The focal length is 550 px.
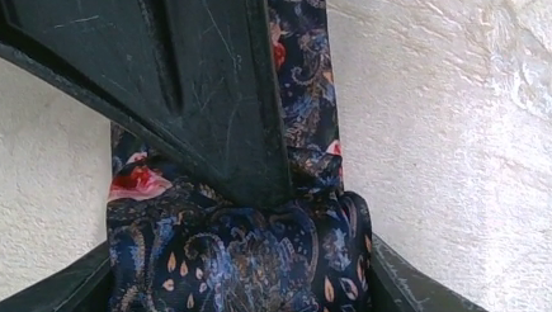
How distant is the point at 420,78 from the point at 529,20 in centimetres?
4.1

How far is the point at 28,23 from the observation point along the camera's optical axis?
113mm

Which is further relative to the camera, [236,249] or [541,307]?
[541,307]

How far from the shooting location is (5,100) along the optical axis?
6.71 inches

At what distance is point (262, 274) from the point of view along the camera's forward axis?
4.52 inches

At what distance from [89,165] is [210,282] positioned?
7.1 centimetres

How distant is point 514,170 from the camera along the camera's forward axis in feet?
0.53

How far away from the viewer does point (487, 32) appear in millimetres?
172

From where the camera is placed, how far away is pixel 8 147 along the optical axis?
0.548ft

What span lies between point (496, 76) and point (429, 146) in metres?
0.03

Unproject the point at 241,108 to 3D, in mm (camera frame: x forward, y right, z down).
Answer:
(118, -7, -10)

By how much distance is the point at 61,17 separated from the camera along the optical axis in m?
0.11

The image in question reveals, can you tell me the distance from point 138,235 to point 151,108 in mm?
28

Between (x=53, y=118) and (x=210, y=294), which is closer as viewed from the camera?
(x=210, y=294)

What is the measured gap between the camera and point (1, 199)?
6.42 inches

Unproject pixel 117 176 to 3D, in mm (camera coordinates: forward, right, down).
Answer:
(142, -41, 5)

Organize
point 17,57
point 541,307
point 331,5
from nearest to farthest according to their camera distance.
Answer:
1. point 17,57
2. point 541,307
3. point 331,5

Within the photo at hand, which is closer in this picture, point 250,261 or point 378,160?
point 250,261

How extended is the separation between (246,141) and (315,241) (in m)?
0.03

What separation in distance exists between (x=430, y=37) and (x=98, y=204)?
114 mm

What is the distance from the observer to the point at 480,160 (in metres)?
0.16

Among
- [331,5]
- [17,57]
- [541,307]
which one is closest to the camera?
[17,57]

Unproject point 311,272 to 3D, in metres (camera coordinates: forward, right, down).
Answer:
(0.116, 0.007, 0.024)
